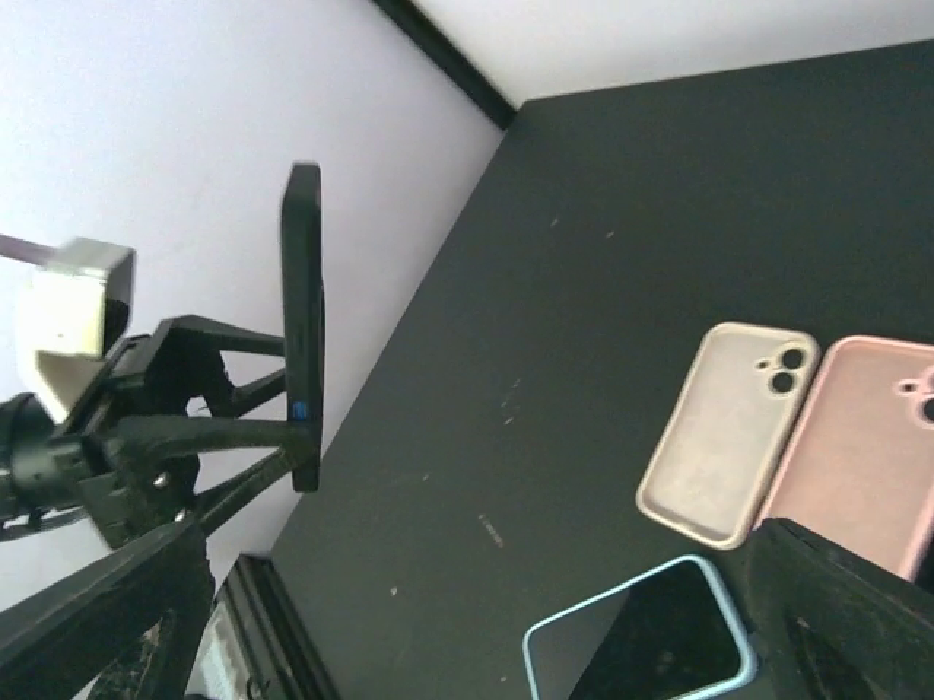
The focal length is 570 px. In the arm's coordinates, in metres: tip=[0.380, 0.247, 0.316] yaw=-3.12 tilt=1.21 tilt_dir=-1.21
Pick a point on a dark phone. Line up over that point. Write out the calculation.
Dark phone: pixel (650, 640)
Going straight down, the gripper lands at: (889, 693)
Offset right in the picture ~ -0.117 m
Offset up in the picture ~ 0.034 m
Picture right, in the arm's axes = (cos(yaw), sin(yaw)) = (cos(-3.12), sin(-3.12)) = (-1.000, -0.022)
Picture up, in the arm's axes = (-sin(yaw), cos(yaw)) = (0.022, -1.000)
Move = offset right * picture right + offset up * picture up = -0.117 * (-1.000, -0.022) + 0.034 * (0.022, -1.000) = (0.118, -0.031) m
New position = tip + move = (0.380, 0.247) + (0.118, -0.031) = (0.498, 0.216) m
Distance to move = sqrt(0.118**2 + (-0.031)**2) = 0.122 m
Lined up before the move (within 0.02 m)? 0.122 >= 0.02, so no
